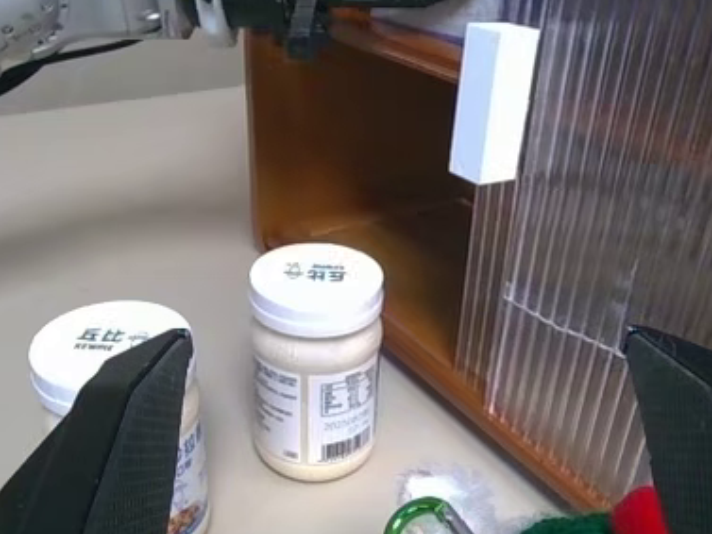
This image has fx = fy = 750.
Quick one: depth of point [354, 219]?
Answer:
484 millimeters.
Is point [152, 527] more in the foreground than point [399, 374]?
Answer:
Yes.
I'd like to know which is nearer the camera: point [265, 187] or point [393, 53].
Answer:
Point [393, 53].
